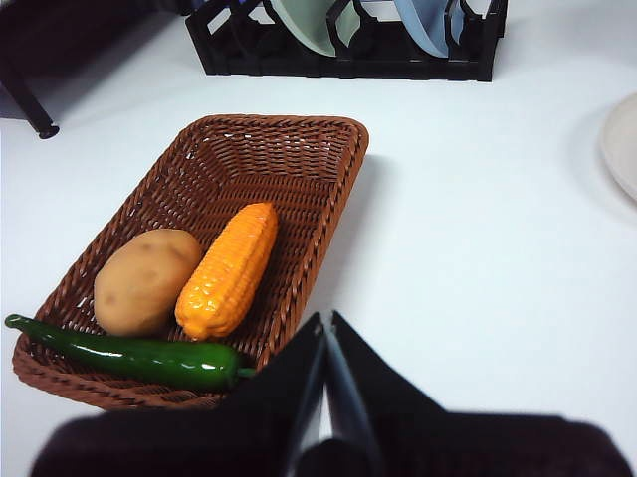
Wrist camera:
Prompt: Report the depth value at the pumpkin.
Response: I can't tell, because I don't see any pumpkin.

Prompt: Estimate the distance from the camera to the spot at pixel (x=73, y=215).
Response: Its depth is about 50.7 centimeters.

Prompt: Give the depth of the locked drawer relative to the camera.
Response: This image doesn't seem to have a locked drawer in it.

Prompt: What's the depth to the dark green cucumber at (x=129, y=356)?
Response: It's roughly 30.8 centimeters from the lens.

Prompt: How much farther into the scene does the spot at pixel (x=123, y=146) lie than the spot at pixel (x=584, y=128)?
Response: 13.9 centimeters, approximately.

Prompt: What is the depth value of the orange-yellow corn?
Response: I'd say 32.4 centimeters.

